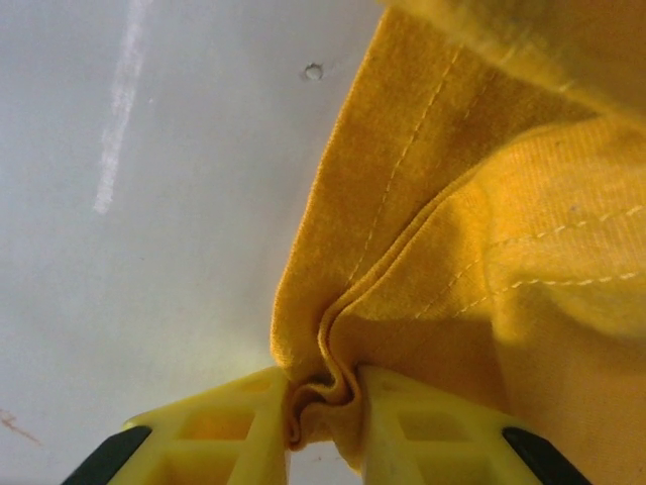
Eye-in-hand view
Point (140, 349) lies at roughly 8.7 cm from the camera.
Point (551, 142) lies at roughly 7.0 cm from the camera.
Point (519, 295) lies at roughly 8.0 cm from the camera.
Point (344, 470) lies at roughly 10.5 cm from the camera.
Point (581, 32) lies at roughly 6.3 cm from the camera.
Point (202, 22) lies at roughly 6.2 cm from the camera.
